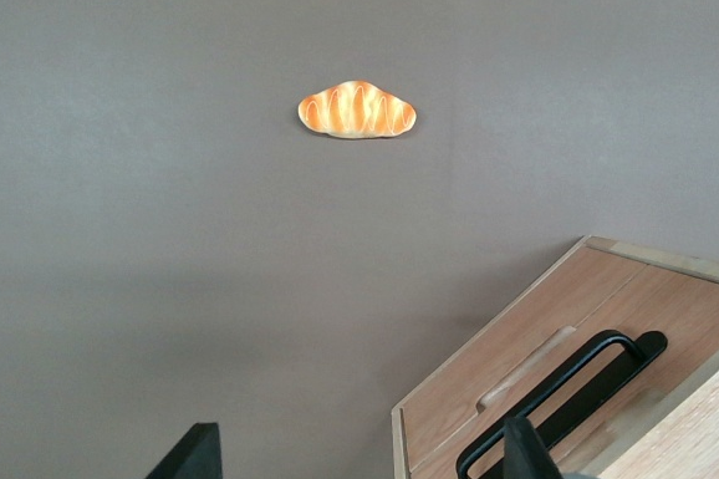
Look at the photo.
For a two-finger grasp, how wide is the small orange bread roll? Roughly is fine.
Around 62 millimeters.
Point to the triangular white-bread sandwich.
Not found.
